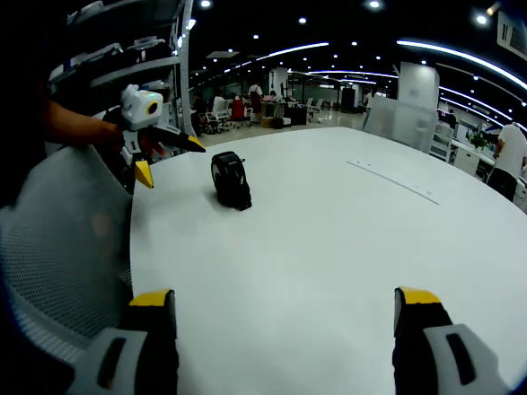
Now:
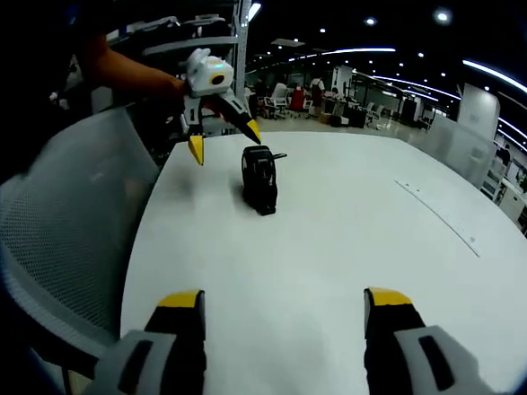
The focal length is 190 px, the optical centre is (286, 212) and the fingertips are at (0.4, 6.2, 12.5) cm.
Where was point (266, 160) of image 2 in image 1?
[235, 162]
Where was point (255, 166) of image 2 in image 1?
[227, 169]
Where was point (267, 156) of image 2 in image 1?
[235, 159]
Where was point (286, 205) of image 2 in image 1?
[258, 199]
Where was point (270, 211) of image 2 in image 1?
[248, 205]
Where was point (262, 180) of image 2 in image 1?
[235, 180]
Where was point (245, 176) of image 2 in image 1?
[216, 181]
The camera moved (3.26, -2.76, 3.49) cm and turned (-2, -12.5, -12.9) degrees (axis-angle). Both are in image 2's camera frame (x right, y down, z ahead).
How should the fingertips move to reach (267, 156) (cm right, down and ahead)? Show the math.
Same point in image 1: (235, 159)
Lens distortion: too large to triangulate
Estimated depth ≈ 28.4 cm
Right of the camera ≈ -2.8 cm
Down from the camera ≈ -8.6 cm
From the fingertips = (right, down, depth) − fingertips = (-2.8, -8.6, 28.4) − (0.4, 6.2, 12.5) = (-3.2, -14.8, 15.9) cm
Would closing now pinch that exact spot? no
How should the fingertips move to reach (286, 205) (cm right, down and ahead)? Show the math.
Same point in image 1: (258, 199)
Lens distortion: small
Without the rotation = (258, 199) rotated by (2, 12.5, 12.9) degrees = (304, 191)
Disparity in x = 304 − 286 = 18 px
Pixels from centre = 304 − 286 = 18 px
Depth = (focal length × move right − pixels from centre × move ahead) / disparity = (190 × 3.26 − 18 × 3.49) / 18 = (619.4 − 62.82) / 18 = 556.58 / 18 = 30.9 cm
Right of the camera = (x − centre x) × depth / focal length = (286 − 286) × 30.9 / 190 = 0.0 cm
Down from the camera = (y − centre y) × depth / focal length = (205 − 212) × 30.9 / 190 = -1.1 cm
From the fingertips = (right, down, depth) − fingertips = (0.0, -1.1, 30.9) − (0.4, 6.2, 12.5) = (-0.4, -7.3, 18.4) cm
Would closing now pinch that exact spot? no
